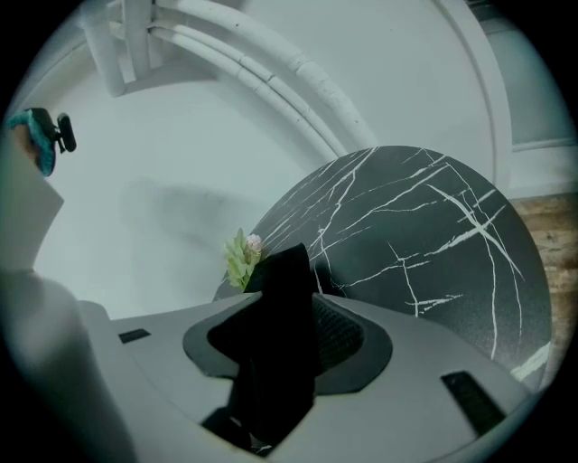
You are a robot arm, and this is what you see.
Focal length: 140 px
Input: what's the gap in depth from the spot at pixel (x=370, y=114) to the spot at pixel (x=181, y=296)
[A] 0.269 m [B] 0.129 m
Output: [B] 0.129 m
Input: How much extra distance from the camera does the spot at pixel (x=228, y=207) have compared with the spot at pixel (x=380, y=113)?
[A] 0.419 m [B] 0.276 m [C] 0.635 m
Output: [B] 0.276 m
Input: Verify: the spot at pixel (x=330, y=209) has smaller depth from the camera than the spot at pixel (x=182, y=235).
[A] Yes [B] No
Output: [A] Yes
Input: How far is the spot at pixel (x=315, y=217) from me, looking through this camera?
[A] 0.278 m [B] 0.507 m [C] 0.924 m
Output: [A] 0.278 m
Input: Checking: how far is the spot at pixel (x=380, y=113) from the spot at pixel (x=315, y=217)?
[A] 0.257 m [B] 0.510 m [C] 1.014 m
Output: [B] 0.510 m
